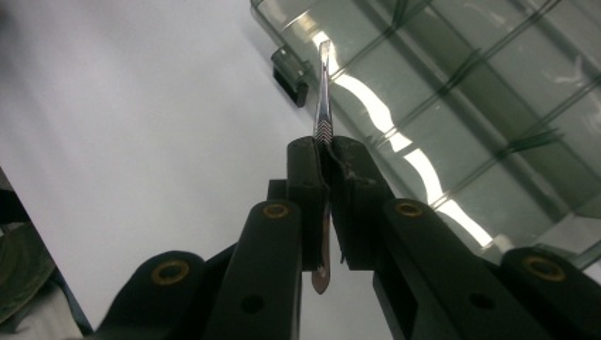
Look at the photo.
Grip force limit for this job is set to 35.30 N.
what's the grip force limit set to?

35.30 N

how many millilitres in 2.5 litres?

2500 mL

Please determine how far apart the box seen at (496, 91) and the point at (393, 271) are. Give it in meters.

0.151 m

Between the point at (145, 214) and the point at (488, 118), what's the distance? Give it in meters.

0.219 m

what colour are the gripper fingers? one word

black

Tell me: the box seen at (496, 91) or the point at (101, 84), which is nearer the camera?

The box seen at (496, 91)

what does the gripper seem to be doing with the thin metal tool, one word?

holding

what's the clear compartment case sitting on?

a white surface

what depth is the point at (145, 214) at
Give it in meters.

0.205 m

